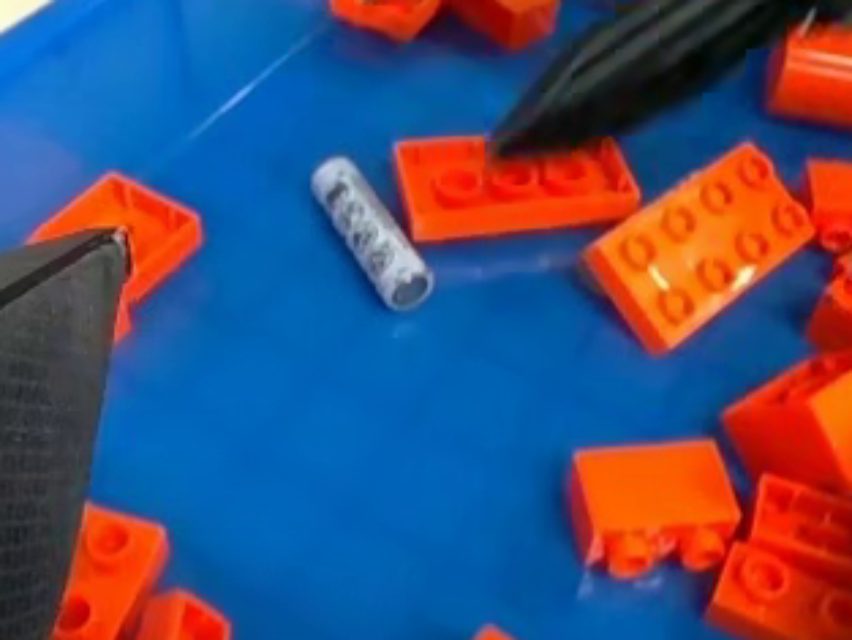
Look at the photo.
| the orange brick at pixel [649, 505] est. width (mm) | 22 |
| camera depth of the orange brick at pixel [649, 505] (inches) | 8.3 |
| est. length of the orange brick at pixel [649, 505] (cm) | 3.2 |
